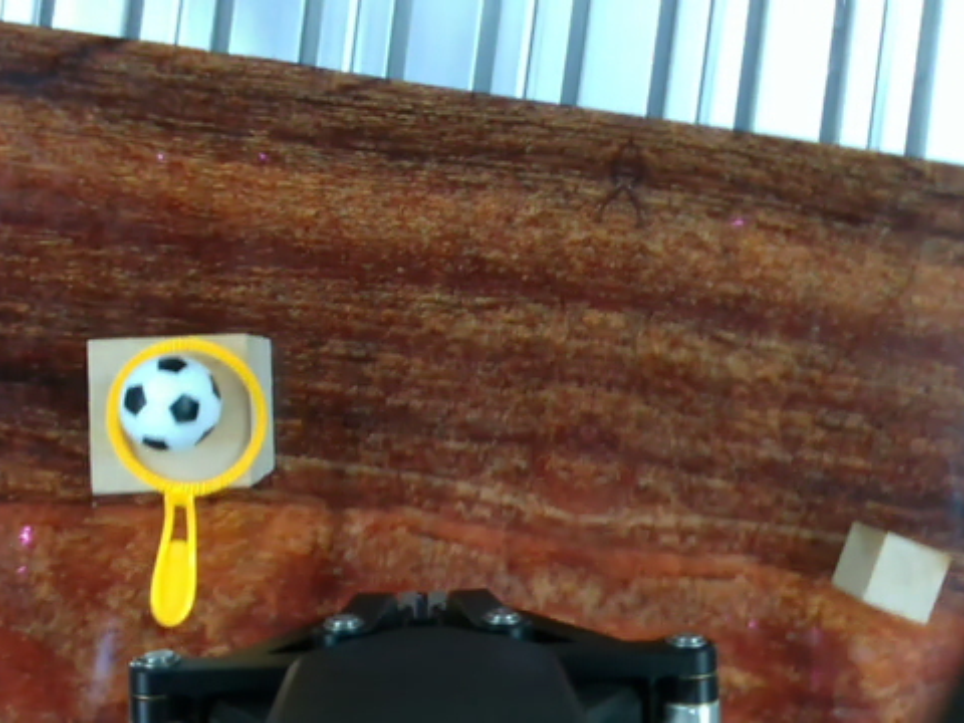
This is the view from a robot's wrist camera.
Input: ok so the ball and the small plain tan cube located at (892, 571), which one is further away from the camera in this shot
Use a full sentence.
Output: Of the pair the ball and the small plain tan cube located at (892, 571), the one farther out is the small plain tan cube.
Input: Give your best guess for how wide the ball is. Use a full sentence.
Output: In reality, the ball is 34 mm wide.
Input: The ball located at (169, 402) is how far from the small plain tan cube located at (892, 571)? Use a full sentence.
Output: Measured point to point, the small plain tan cube located at (892, 571) and the ball located at (169, 402) are 302 mm apart.
